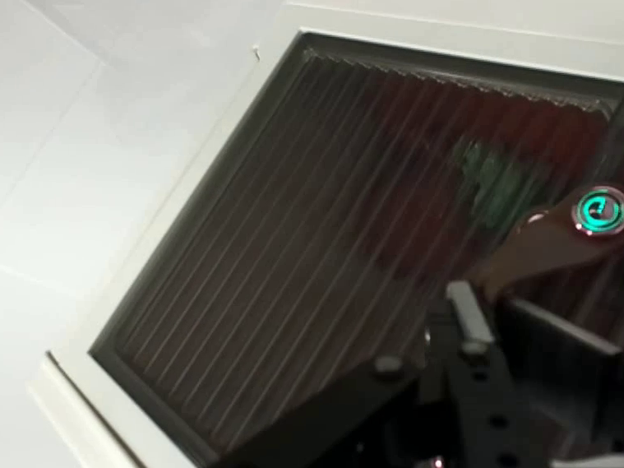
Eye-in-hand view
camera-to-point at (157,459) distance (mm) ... 263
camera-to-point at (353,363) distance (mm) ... 231
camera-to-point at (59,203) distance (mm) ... 1011
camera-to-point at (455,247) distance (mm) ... 226
